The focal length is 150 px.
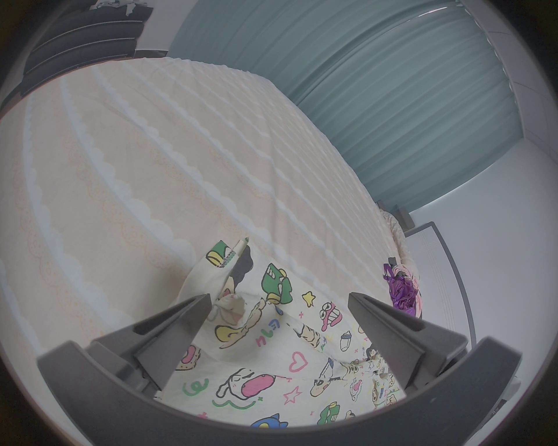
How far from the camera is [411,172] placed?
1.165 metres

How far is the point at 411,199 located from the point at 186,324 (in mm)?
2121

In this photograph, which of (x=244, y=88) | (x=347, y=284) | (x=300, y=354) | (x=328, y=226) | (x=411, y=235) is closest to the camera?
(x=300, y=354)

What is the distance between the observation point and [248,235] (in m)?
0.177

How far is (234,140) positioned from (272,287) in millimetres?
245

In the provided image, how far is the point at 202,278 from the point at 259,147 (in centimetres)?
26.7

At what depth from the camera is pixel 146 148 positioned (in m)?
0.128

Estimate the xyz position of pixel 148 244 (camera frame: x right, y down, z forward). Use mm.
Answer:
(-108, 18, 101)

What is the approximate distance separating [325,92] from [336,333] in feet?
4.924

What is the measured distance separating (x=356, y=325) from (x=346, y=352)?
0.066 m

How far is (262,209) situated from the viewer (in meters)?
0.212

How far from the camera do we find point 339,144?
1241mm

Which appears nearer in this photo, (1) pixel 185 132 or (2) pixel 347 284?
(1) pixel 185 132

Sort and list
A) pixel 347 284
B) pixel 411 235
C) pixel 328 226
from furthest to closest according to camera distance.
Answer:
pixel 411 235
pixel 328 226
pixel 347 284

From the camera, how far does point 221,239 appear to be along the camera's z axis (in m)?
0.151

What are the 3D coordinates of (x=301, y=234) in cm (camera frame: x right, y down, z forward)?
(3.9, 2.0, 24.7)

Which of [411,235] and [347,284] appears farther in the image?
[411,235]

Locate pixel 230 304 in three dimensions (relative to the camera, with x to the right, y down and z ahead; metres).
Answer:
(-0.040, 0.069, 0.115)

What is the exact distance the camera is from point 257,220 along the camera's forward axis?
0.196 m

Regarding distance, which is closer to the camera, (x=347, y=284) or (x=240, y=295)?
(x=240, y=295)

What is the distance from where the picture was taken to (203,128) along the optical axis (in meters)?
0.203

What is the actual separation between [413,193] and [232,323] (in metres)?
2.054

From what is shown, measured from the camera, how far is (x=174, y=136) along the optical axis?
161 millimetres
